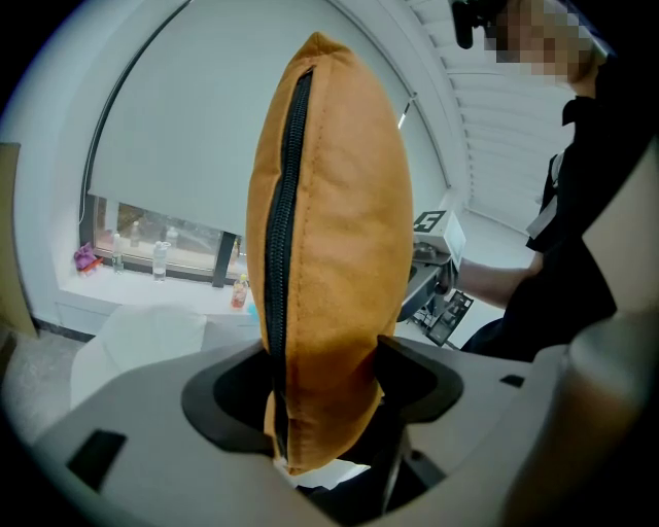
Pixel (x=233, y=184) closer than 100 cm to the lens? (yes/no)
yes
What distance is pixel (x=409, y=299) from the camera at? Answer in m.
0.155 m
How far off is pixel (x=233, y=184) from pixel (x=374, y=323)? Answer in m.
0.917 m
